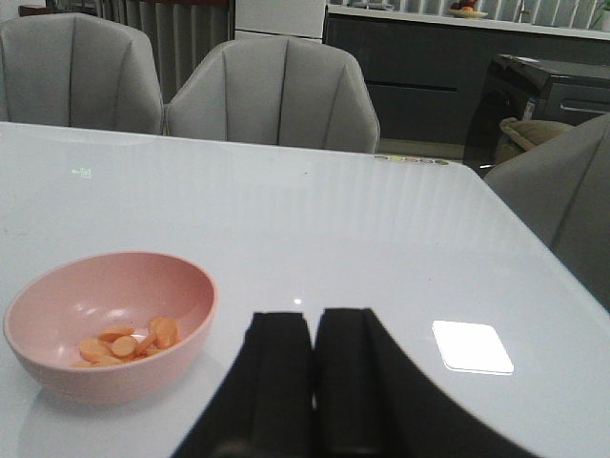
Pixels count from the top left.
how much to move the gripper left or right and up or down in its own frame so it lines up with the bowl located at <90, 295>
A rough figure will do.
Go 17cm to the left and 11cm down.

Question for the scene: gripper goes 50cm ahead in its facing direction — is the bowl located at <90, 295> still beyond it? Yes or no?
no

